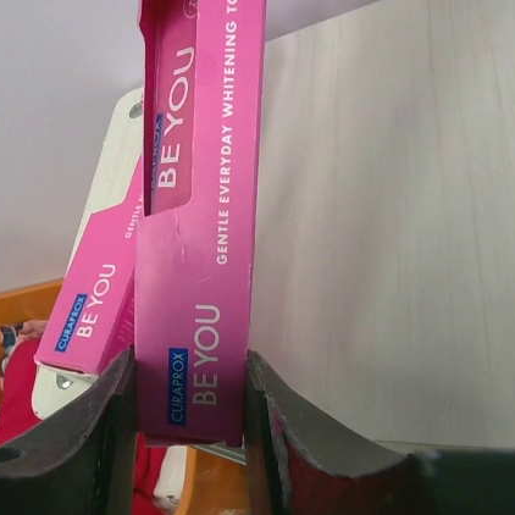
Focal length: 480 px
- Tool tip moves 20 mm along its heading. Still short of the pink toothpaste box at (x=204, y=45) afterwards? Reply YES or NO.
- YES
- Work out how far left or right the pink toothpaste box at (x=204, y=45) is from the claw.
- right: 4 mm
- Suppose you drive the end effector forward by 10 mm. Would you still come up short of the cream board at (x=424, y=269)? Reply YES or NO.
- YES
- How far left or right should I steer the arm to line up with the cream board at (x=424, y=269)?
- right: 76 mm
